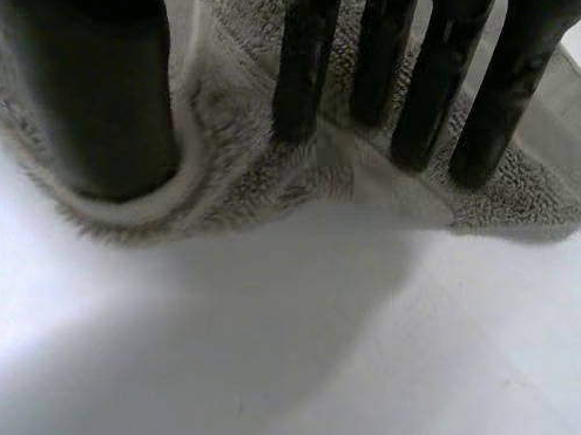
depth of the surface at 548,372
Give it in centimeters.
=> It's roughly 19 centimeters from the lens.
